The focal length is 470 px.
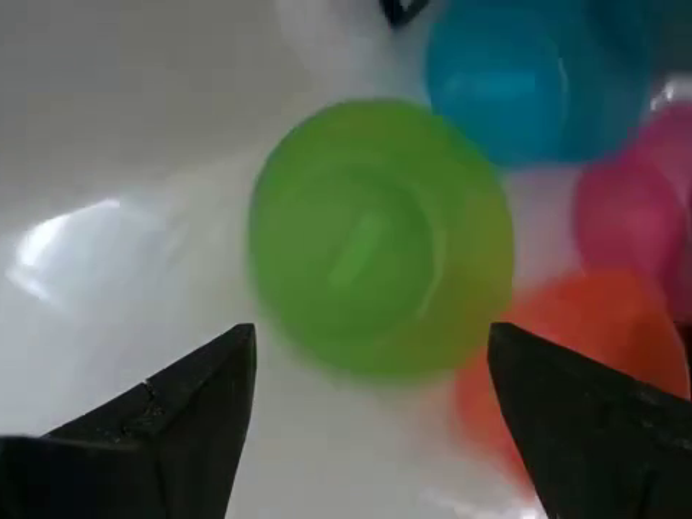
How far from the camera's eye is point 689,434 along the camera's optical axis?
0.06 m

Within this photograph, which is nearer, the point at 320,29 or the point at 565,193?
the point at 320,29

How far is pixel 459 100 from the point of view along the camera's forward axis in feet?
0.85

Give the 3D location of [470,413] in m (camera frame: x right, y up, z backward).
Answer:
(0.068, -0.084, -0.254)

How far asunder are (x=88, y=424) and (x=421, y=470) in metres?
0.22

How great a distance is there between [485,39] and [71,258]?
0.23 metres

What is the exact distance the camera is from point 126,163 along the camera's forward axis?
0.657 ft

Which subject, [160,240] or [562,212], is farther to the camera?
[562,212]

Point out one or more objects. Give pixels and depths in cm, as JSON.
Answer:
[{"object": "lime green bowl", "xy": [381, 237], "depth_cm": 24.2}]

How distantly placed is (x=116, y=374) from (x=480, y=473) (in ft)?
0.65

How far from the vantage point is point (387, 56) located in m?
0.25

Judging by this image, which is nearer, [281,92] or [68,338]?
[68,338]

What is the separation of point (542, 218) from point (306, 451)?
0.19 metres

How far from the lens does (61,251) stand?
0.19 meters

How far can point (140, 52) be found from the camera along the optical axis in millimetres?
205

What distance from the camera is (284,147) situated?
0.23 meters

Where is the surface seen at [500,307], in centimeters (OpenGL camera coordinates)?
(8.7, -2.7, -26.5)

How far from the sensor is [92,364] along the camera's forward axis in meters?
0.19
